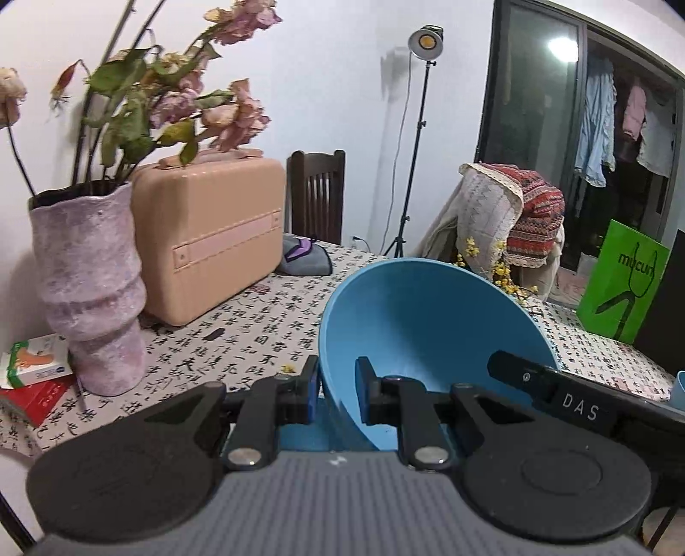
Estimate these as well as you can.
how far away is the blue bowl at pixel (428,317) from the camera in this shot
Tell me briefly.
That's 224mm.
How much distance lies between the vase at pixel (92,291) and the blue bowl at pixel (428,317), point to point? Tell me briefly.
~316mm
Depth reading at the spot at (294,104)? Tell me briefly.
It's 882mm away.
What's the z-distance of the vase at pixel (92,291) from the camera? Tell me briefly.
Around 254mm.
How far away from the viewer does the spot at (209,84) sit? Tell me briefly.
I'd say 543mm.
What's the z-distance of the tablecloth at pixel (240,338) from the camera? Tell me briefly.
The tablecloth at pixel (240,338) sits about 475mm away.
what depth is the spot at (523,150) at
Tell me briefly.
The depth is 1784mm.
